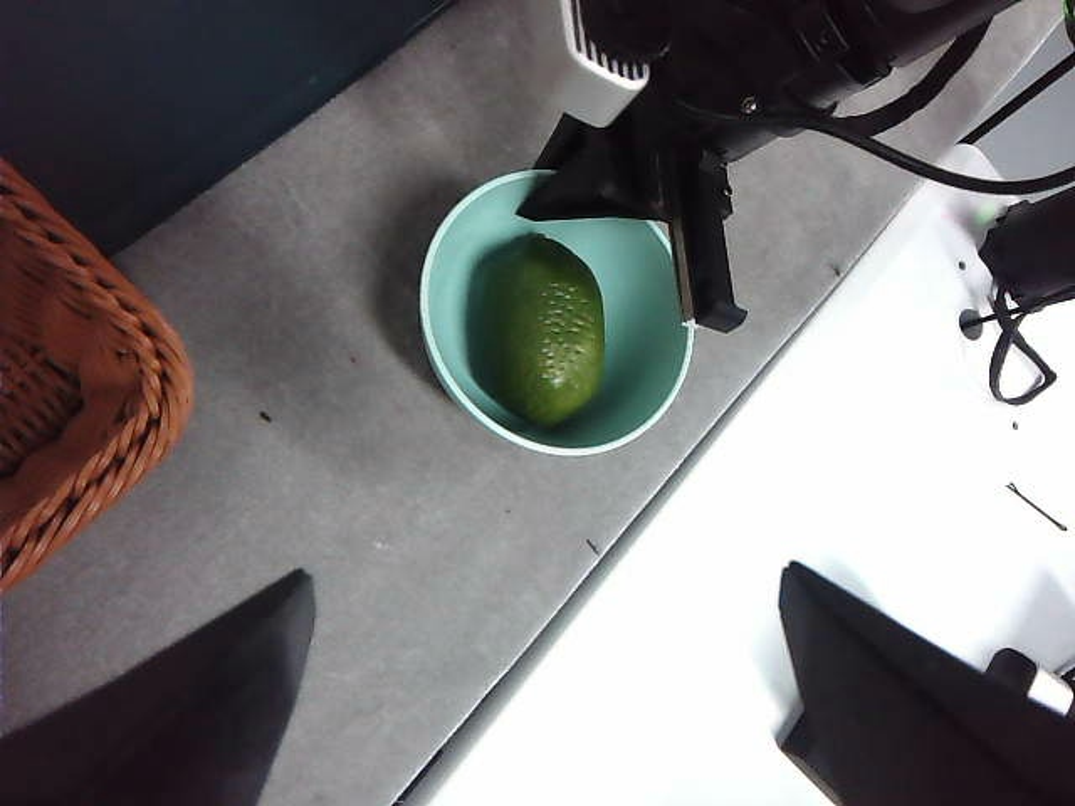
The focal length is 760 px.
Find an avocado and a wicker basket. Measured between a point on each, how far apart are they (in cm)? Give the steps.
Avocado: at (546, 328), depth ≈ 31.7 cm
Wicker basket: at (84, 387), depth ≈ 27.8 cm
Gap in the image plane ≈ 16.9 cm
Depth gap = 31.7 - 27.8 = 3.9 cm
Distance = √(gap in the image plane² + depth gap²) = √(16.9² + 3.9²) = 17.3 cm
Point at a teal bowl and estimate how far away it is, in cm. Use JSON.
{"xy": [434, 309], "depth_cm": 31.6}
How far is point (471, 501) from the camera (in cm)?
34.8
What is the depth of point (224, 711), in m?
0.094
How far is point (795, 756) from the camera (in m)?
0.383
